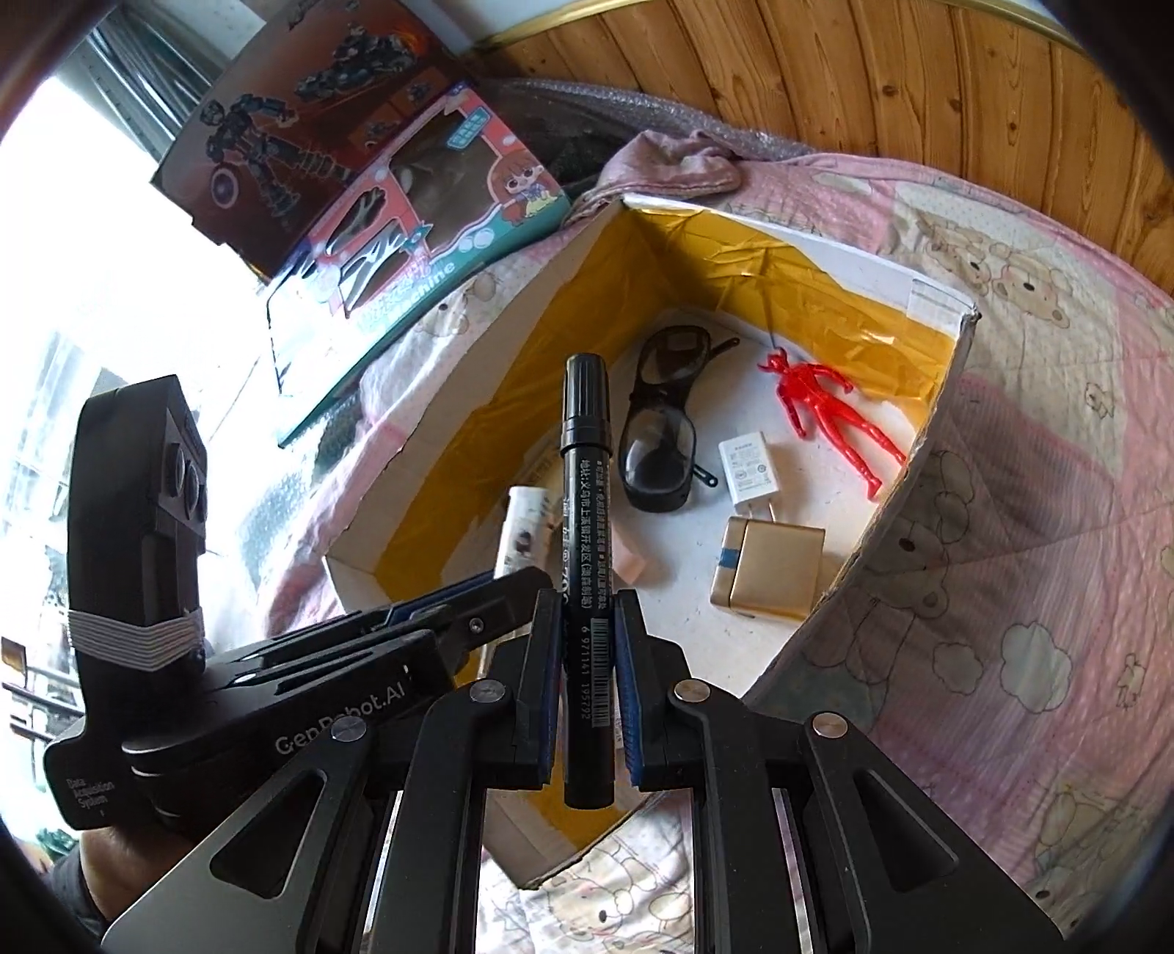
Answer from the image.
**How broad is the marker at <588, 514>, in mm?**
13

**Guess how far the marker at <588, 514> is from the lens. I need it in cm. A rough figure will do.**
12

